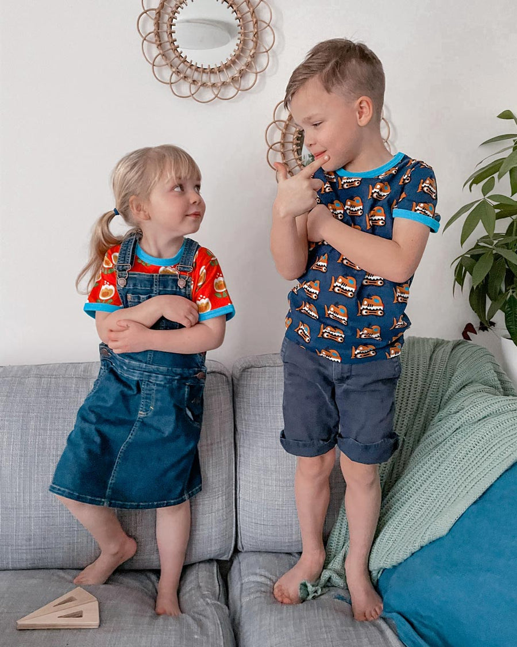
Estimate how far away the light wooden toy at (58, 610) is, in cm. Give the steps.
Edges: (16, 622), (100, 621)
Real size ≈ 17.6 cm
Size in pixels = √((100 - 16)² + (622 - 621)²) = 84 px
Focal length ≈ 590 px
Depth = focal length · real size / size in pixels = 590 · 17.6 / 84 = 123.6 cm
